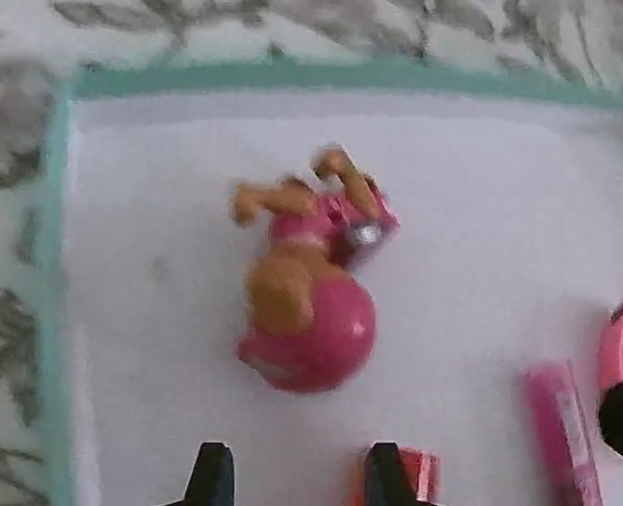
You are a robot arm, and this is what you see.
Input: I want to know how far the spot at pixel (345, 362) is from the camera. Measure in millimeters.
Output: 153 mm
Input: Depth estimate for the spot at pixel (363, 346), please. Measure in millimeters.
Output: 154 mm
Input: What distance separates the spot at pixel (513, 203) from the spot at pixel (62, 71) (millimeters)?
Output: 193 mm
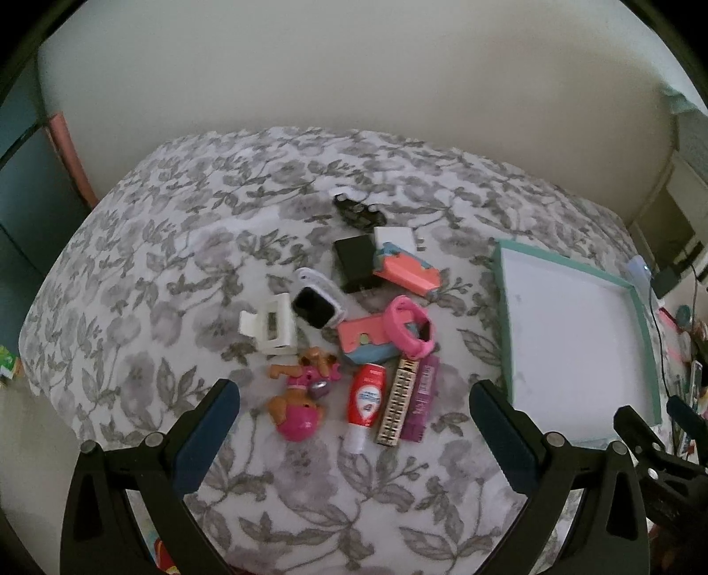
Input: I want to know how far the spot at pixel (192, 231) is from the camera. Measure in millimeters.
Output: 322 mm
Input: Depth estimate for the spot at pixel (258, 507), please. Measure in millimeters.
Output: 170 mm
Input: What distance separates the spot at pixel (328, 173) from the spot at pixel (387, 467) (millimeters)?
Output: 402 mm
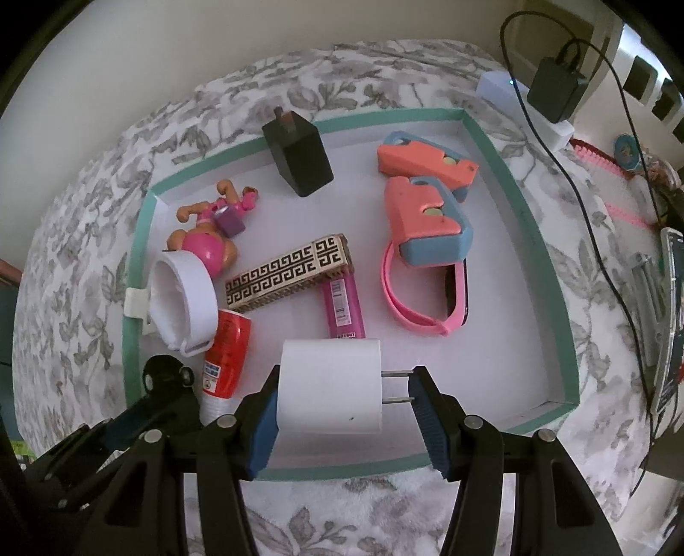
Input: I want to know how far the spot at pixel (362, 252) is from the camera. Measure in millimeters.
Output: 164 mm
Input: Depth estimate for the spot at pixel (450, 423), please. Measure in millimeters.
Output: 76 mm
Input: What distance separates the spot at pixel (229, 111) from the spot at pixel (432, 309) (millimeters)?
Output: 315 mm
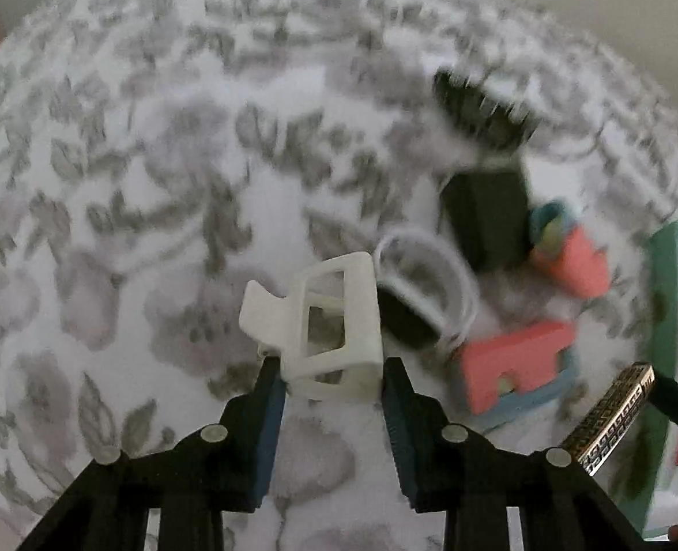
Input: I want to know how far the spot at pixel (206, 181) is from the camera. Measure in millimeters.
Output: 188 mm
Input: Depth estimate for the spot at pixel (513, 69), please. Measure in millimeters.
Output: 237 mm
Input: What distance separates the spot at pixel (290, 22) from the spot at pixel (467, 490) (millimeters)?
Output: 318 mm
